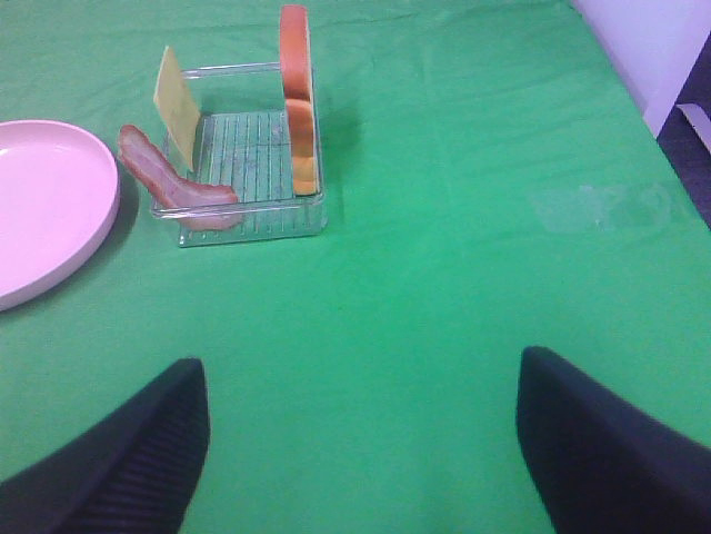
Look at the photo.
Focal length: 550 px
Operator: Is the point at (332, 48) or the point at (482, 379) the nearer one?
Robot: the point at (482, 379)
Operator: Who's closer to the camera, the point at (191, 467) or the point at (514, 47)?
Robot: the point at (191, 467)
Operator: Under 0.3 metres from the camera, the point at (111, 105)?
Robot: no
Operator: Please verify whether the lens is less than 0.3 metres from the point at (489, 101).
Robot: no
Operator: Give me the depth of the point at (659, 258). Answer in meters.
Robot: 0.436 metres
